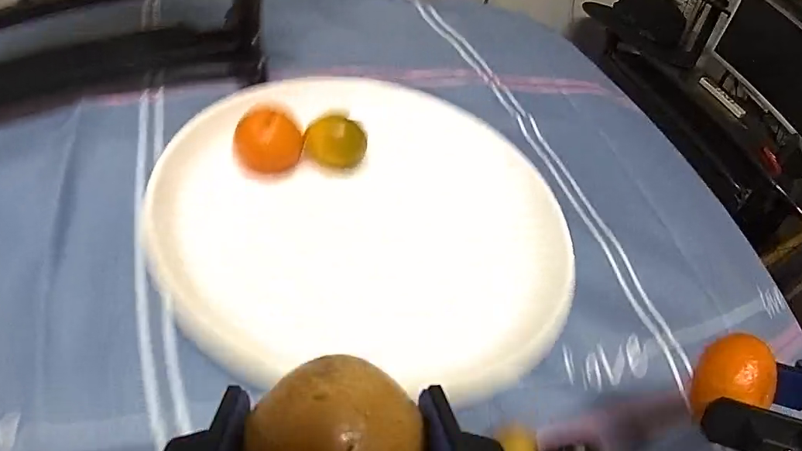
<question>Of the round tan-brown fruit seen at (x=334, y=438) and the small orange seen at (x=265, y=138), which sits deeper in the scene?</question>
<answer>The small orange, it's more distant.</answer>
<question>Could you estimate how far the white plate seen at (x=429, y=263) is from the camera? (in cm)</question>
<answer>About 28 centimeters.</answer>
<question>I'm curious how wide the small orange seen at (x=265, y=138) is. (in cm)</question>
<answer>About 4 centimeters, judging by the image.</answer>
